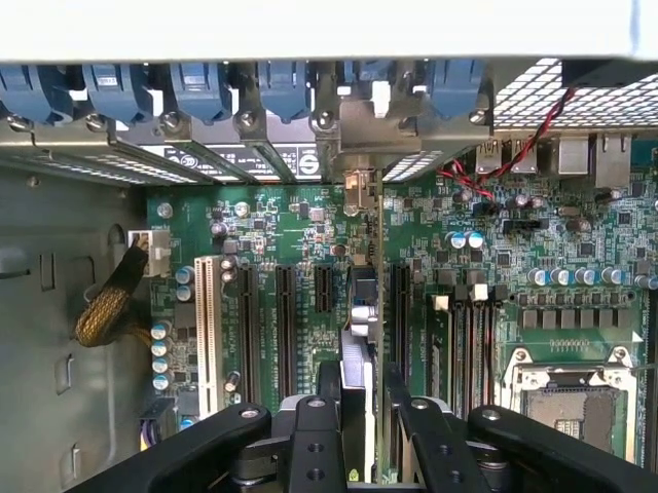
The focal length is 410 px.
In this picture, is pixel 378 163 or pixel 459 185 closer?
pixel 378 163

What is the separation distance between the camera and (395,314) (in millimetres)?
218

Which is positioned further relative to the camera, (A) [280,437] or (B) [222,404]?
(B) [222,404]

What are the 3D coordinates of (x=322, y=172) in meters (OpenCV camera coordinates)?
(-0.003, -0.035, 0.180)

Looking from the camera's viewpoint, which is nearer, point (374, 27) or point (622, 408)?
point (374, 27)

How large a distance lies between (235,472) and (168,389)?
146 millimetres

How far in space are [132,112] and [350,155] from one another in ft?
0.192

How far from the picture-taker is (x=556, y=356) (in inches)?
8.73

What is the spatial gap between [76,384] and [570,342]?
245 mm

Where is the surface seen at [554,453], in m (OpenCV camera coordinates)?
(0.046, 0.041, 0.082)

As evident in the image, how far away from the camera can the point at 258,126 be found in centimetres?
10.8

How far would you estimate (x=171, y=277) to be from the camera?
219 mm

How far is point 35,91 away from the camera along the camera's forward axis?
3.65 inches

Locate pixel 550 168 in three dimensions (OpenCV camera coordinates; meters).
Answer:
(0.108, -0.040, 0.195)

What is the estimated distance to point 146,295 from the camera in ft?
0.719

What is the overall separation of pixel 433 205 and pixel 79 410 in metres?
0.192

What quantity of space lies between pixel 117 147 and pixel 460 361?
19.1cm

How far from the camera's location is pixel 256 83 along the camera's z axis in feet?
0.332

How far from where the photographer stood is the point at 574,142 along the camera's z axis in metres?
0.187

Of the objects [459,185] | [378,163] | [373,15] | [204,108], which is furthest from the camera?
[459,185]

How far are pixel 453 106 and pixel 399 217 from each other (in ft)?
0.400

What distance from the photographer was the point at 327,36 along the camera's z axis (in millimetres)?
65

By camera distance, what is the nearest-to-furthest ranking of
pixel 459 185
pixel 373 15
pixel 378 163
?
1. pixel 373 15
2. pixel 378 163
3. pixel 459 185
